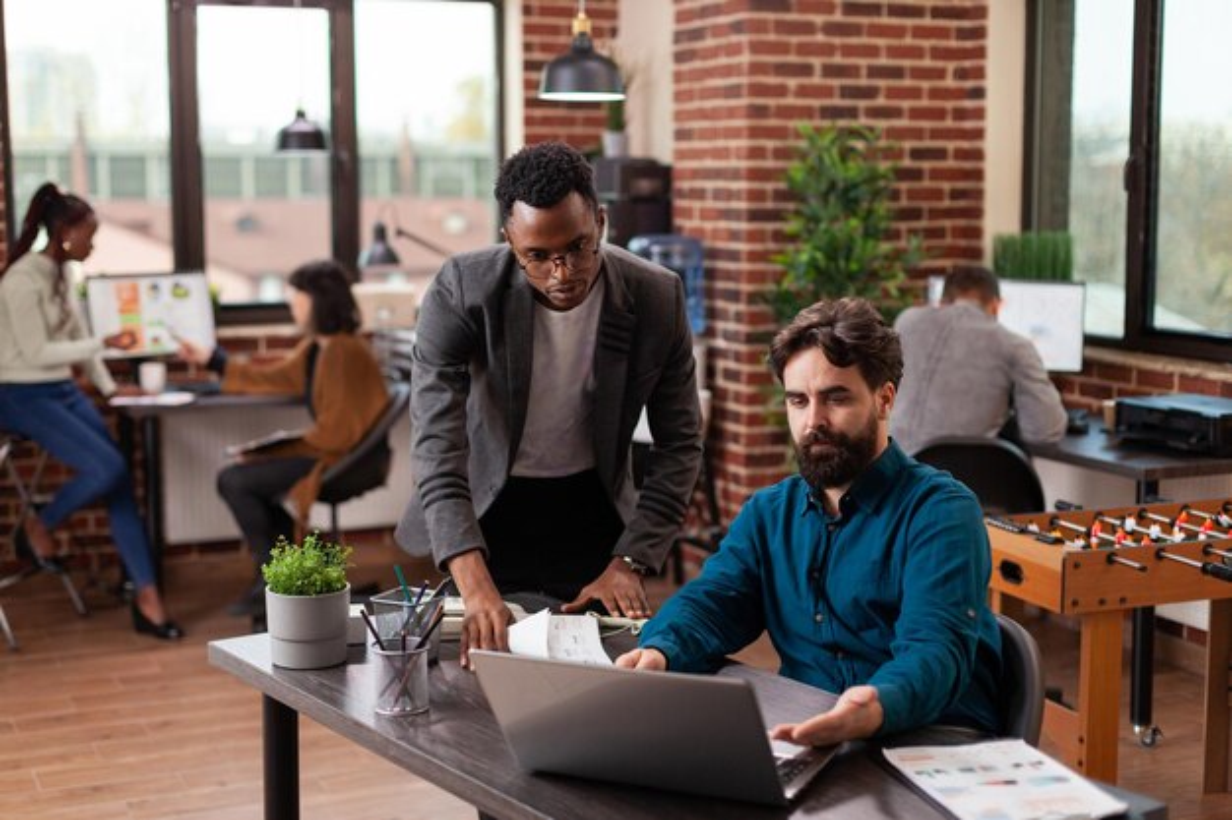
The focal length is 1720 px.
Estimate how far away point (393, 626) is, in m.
2.48
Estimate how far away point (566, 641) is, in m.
2.56
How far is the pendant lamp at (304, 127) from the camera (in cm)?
651.6
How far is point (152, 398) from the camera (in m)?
6.10
